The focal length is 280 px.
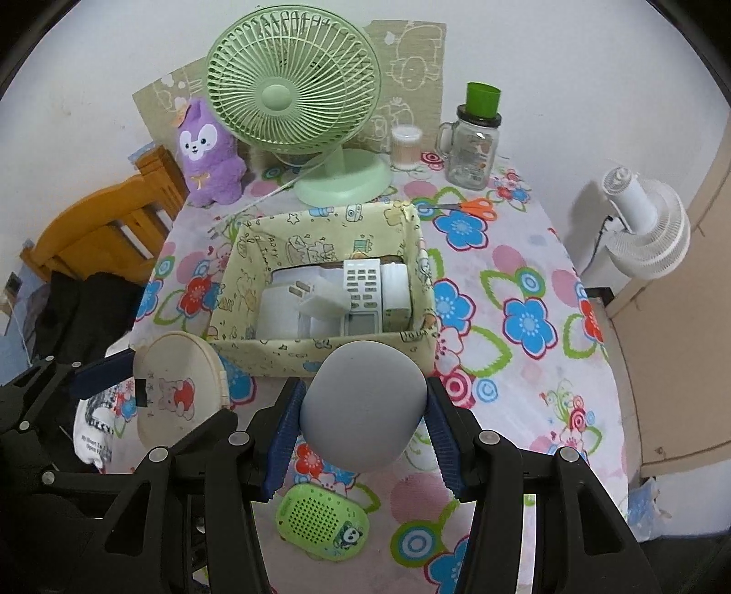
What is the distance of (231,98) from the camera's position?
226mm

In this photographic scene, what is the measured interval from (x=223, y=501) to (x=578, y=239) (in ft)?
3.459

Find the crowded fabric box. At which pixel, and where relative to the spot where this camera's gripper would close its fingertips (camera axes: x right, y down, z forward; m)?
(320, 341), offset (-0.034, -0.015, 0.082)

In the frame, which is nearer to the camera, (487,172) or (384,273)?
(384,273)

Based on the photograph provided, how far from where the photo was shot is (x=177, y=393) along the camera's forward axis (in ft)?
0.413

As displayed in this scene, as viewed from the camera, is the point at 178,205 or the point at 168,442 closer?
the point at 168,442

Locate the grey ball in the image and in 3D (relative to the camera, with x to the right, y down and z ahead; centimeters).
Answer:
(363, 405), at (0.0, 3.5, 10.3)

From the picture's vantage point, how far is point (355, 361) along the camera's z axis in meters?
0.110

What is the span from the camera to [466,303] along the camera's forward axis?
0.328 m

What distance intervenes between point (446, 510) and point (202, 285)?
43.4 centimetres

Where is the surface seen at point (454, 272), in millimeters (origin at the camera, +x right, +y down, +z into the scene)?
(119, -53, 352)

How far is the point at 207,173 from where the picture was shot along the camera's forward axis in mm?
405

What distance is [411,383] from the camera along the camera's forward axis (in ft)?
0.350

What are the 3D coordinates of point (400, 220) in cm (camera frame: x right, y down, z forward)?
(4.0, -10.1, 29.3)

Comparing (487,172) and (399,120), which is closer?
(487,172)

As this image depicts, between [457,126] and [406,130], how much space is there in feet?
0.329

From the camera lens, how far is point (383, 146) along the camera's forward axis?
1.644ft

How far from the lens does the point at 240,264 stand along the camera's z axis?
273 millimetres

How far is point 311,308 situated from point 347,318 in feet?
0.136
